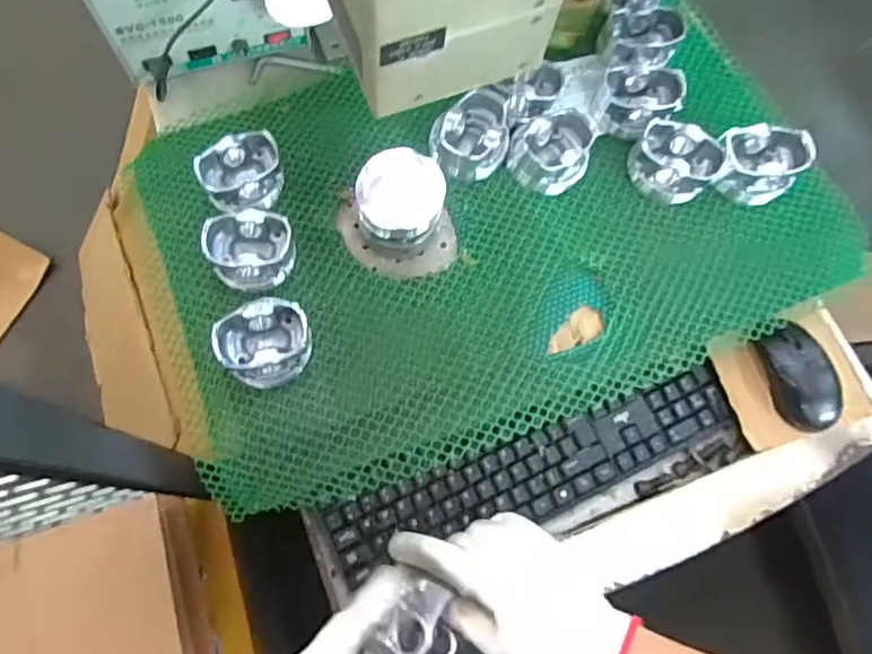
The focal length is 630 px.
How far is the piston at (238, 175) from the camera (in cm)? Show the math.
Endpoints: (193, 171), (282, 171)
True size: about 9.2 cm
Apparent size = 282 - 193 = 89 px
Depth = focal length * true size / apparent size = 630 * 9.2 / 89 = 65.1 cm
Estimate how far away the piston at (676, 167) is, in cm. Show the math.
Endpoints: (626, 162), (724, 162)
True size: about 10.3 cm
Apparent size = 724 - 626 = 98 px
Depth = focal length * true size / apparent size = 630 * 10.3 / 98 = 66.2 cm
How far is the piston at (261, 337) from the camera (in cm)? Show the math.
Endpoints: (211, 343), (312, 343)
True size: about 9.3 cm
Apparent size = 312 - 211 = 101 px
Depth = focal length * true size / apparent size = 630 * 9.3 / 101 = 58.0 cm
